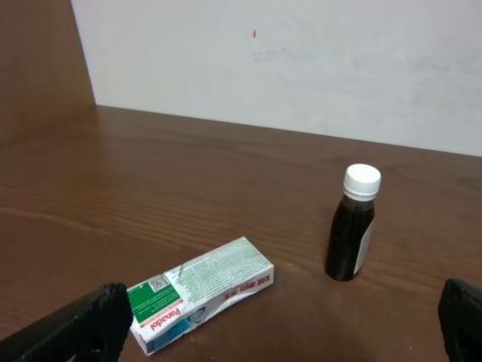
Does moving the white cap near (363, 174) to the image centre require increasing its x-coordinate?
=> No.
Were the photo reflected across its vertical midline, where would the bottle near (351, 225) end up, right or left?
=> Left.
